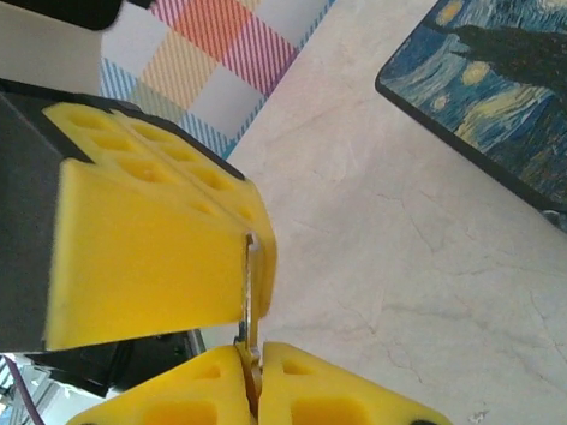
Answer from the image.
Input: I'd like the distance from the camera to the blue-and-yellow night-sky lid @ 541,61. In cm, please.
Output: about 20.9cm
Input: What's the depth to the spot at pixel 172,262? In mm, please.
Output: about 81mm
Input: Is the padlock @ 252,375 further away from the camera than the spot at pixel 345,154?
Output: nope
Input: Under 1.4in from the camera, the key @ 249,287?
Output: nope
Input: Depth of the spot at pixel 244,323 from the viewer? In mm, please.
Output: about 85mm
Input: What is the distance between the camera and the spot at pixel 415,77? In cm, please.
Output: about 27.5cm
